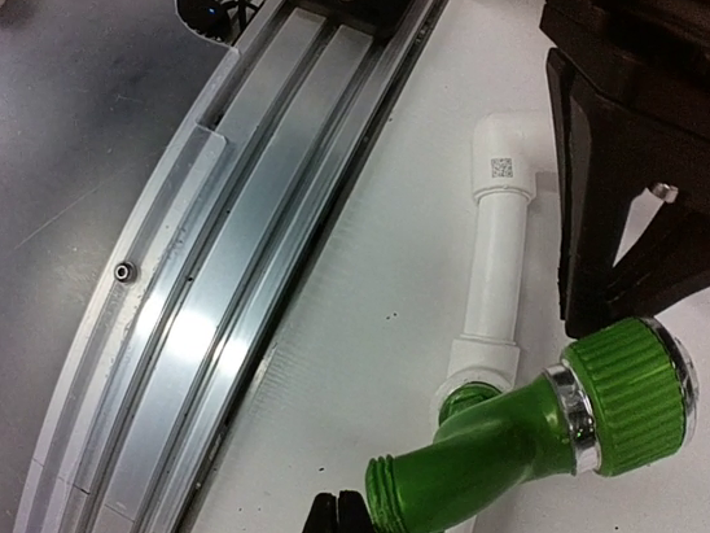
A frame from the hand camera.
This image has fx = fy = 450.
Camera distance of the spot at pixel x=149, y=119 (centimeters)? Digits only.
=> 21.6
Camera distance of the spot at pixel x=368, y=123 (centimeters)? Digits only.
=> 23.0
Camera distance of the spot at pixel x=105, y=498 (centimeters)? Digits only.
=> 18.8
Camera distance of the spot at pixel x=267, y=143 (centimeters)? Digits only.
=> 22.1
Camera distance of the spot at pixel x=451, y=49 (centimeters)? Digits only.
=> 25.1
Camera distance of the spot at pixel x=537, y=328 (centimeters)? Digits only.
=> 23.3
